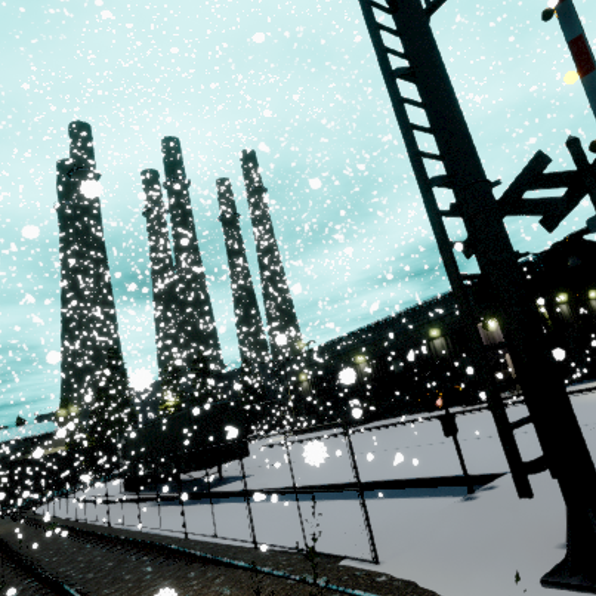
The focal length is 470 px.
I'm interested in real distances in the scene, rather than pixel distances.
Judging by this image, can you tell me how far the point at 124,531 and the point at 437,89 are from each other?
57.1ft

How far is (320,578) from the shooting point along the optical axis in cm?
720

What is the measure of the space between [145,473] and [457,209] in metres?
27.8

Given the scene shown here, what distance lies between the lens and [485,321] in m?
32.1

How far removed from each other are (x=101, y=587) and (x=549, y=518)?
867 cm

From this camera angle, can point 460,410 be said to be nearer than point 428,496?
No

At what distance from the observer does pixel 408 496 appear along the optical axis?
13.4 m

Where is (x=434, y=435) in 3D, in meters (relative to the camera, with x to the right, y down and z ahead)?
(6.77, 6.63, 23.63)

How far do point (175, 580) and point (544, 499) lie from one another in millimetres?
6779

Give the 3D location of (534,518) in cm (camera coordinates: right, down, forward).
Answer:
(369, 336, 746)

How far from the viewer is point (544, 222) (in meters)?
6.99

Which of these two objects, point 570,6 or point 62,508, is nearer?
point 570,6

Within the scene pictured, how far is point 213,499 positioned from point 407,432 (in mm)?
11606

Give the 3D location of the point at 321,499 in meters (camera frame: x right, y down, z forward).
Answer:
(0.86, 6.49, 16.29)

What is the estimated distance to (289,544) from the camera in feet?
34.3

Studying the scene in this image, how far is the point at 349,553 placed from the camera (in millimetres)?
8841

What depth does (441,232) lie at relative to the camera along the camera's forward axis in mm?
6159

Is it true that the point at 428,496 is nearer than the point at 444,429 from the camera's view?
No

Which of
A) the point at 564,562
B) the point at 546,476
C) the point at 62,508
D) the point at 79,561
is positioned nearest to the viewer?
the point at 564,562

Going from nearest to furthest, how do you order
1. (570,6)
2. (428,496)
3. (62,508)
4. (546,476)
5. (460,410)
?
(570,6), (546,476), (428,496), (460,410), (62,508)

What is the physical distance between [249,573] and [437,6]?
968cm

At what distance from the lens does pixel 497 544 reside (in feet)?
22.4

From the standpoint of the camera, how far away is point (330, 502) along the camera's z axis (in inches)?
605
